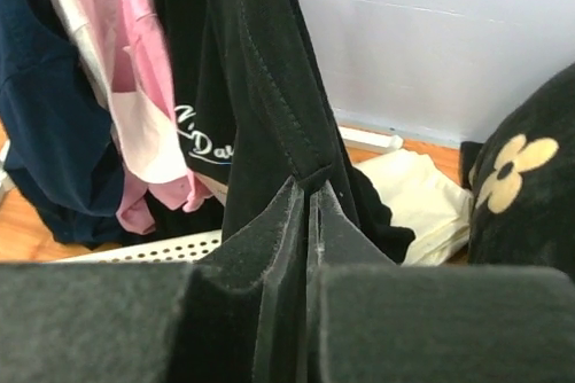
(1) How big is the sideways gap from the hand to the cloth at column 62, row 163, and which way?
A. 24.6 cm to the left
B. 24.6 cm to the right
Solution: A
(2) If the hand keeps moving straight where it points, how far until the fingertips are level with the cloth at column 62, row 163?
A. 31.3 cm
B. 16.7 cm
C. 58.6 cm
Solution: B
